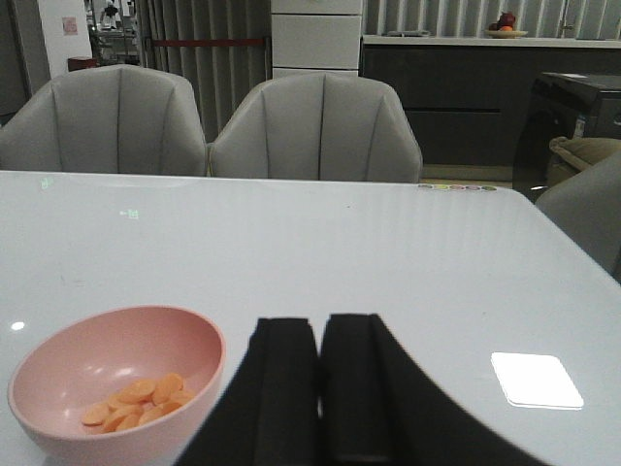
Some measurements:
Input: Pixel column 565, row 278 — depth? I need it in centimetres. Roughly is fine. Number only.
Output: 56
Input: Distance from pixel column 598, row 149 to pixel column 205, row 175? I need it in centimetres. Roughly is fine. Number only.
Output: 116
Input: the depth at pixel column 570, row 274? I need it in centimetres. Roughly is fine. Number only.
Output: 57
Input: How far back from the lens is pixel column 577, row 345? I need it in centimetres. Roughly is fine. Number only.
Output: 44
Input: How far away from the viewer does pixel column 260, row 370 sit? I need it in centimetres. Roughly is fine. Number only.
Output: 9
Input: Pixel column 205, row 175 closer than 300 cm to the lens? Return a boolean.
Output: true
